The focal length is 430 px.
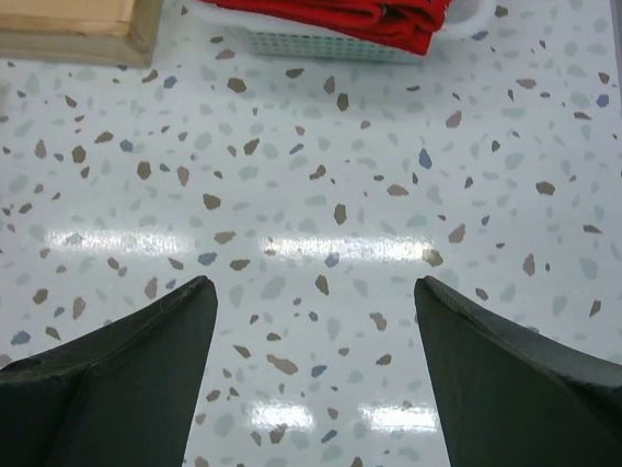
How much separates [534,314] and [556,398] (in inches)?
15.29

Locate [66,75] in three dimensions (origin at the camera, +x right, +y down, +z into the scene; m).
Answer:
(-0.262, -0.169, 0.459)

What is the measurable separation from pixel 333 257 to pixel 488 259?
0.495ft

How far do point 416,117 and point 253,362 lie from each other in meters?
0.292

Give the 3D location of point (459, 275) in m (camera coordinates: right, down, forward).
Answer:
(0.143, 0.041, 0.412)

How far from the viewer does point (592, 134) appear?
17.14 inches

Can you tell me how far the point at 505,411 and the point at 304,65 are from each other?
0.434m

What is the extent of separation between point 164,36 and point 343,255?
1.002 ft

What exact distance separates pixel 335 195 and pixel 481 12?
0.659 ft

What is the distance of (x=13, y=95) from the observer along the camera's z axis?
1.496 ft

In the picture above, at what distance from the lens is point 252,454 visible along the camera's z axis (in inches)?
15.19

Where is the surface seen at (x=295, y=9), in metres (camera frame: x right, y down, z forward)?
(-0.012, -0.172, 0.329)

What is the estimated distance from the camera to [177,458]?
0.371ft

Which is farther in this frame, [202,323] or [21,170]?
[21,170]

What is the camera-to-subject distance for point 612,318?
40.1 centimetres

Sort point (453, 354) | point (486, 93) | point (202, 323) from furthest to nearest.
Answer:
point (486, 93) > point (202, 323) > point (453, 354)

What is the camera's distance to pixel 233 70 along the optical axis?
1.496ft

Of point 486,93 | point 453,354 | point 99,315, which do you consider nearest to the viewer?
point 453,354

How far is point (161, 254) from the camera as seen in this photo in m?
0.421

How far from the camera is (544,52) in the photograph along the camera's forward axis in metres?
0.453

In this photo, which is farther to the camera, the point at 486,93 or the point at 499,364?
the point at 486,93

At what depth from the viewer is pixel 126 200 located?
432 millimetres
